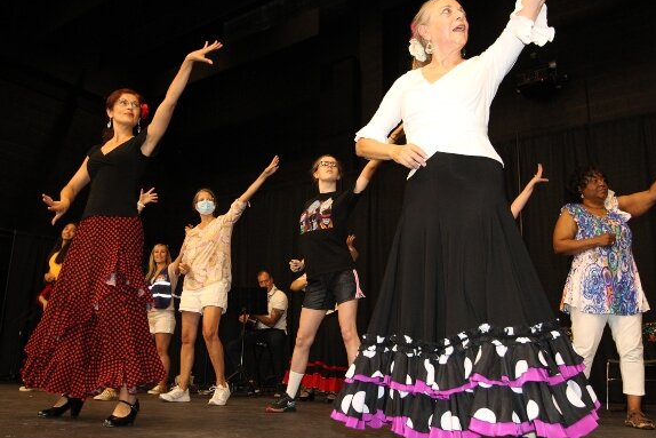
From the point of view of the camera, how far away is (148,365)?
294 cm

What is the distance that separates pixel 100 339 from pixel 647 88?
6.44m

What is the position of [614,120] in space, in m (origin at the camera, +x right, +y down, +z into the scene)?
(3.26, -1.12, 6.87)

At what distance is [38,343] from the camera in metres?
2.98

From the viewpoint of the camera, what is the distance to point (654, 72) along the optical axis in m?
6.78

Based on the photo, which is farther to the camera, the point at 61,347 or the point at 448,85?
the point at 61,347

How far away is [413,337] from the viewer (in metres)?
1.96

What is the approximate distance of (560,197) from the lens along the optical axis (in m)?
7.10

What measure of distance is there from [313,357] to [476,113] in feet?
24.1

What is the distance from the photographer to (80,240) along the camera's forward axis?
303cm

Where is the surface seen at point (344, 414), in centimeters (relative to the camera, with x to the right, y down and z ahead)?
(5, 65, 200)

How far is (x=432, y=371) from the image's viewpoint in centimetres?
185

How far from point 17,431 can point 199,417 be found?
1.12 metres

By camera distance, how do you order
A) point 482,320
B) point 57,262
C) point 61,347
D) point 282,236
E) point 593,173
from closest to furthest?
point 482,320
point 61,347
point 593,173
point 57,262
point 282,236

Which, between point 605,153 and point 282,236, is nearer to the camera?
point 605,153

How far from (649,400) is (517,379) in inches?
216

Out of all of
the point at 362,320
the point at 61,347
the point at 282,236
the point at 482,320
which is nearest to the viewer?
the point at 482,320

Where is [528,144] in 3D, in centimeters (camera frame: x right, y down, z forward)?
(249, -92, 749)

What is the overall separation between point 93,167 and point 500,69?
2144mm

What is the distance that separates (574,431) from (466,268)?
55cm

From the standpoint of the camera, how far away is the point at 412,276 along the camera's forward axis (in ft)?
6.63

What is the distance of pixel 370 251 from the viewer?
866 cm

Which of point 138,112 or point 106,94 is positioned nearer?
point 138,112
